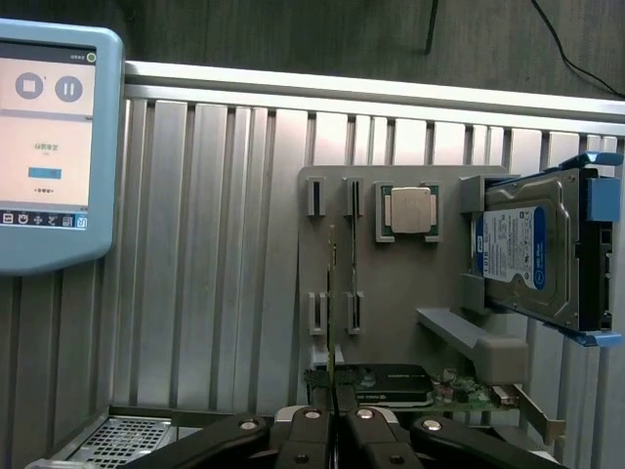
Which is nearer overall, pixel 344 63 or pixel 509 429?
pixel 509 429

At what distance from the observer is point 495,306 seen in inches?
13.23

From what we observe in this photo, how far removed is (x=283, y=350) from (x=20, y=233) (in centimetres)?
26.3

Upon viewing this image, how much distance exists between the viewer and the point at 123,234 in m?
0.38

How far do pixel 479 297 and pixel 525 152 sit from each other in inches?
6.33

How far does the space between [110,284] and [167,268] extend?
0.191 ft

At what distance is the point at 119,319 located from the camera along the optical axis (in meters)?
0.38

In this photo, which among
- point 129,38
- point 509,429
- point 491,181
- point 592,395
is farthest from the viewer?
point 129,38

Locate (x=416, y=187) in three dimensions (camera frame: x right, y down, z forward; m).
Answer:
(0.099, -0.049, 0.363)

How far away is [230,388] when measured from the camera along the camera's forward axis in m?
0.38

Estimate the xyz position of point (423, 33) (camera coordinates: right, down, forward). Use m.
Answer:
(0.355, -0.653, 1.212)

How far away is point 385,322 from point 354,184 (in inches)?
5.42

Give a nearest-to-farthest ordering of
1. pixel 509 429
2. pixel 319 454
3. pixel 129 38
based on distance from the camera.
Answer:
pixel 319 454 < pixel 509 429 < pixel 129 38

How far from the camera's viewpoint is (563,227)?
0.794ft

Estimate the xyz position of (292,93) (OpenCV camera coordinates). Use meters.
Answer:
(-0.019, -0.145, 0.383)

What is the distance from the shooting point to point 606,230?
0.23m

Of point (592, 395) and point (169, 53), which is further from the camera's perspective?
point (169, 53)

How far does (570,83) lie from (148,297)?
4.697 feet

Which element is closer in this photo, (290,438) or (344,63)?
(290,438)

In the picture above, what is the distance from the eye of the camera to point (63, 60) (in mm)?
345

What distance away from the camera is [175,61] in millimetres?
1182

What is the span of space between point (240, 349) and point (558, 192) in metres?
0.30

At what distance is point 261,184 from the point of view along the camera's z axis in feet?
1.25
